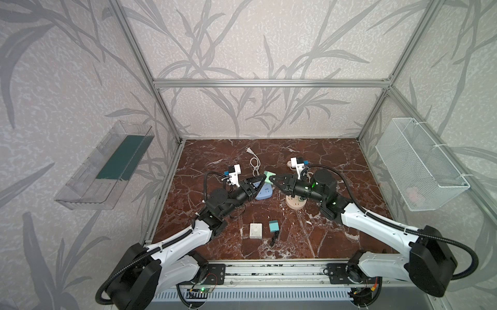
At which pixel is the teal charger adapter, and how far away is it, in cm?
(273, 225), 86.6 cm
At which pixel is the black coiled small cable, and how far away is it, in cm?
(276, 233), 84.2 cm
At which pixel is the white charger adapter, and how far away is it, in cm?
(255, 230), 84.0 cm
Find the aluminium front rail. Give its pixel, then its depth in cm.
(239, 273), 76.6 cm
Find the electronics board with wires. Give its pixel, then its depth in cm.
(209, 283), 72.8 cm
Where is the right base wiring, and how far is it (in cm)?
(364, 296), 71.9 cm
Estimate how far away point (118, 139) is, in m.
0.77
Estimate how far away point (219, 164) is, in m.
1.11
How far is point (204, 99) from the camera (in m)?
1.06
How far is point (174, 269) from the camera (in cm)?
54.6
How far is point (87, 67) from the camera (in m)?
0.63
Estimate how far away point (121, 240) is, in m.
0.78
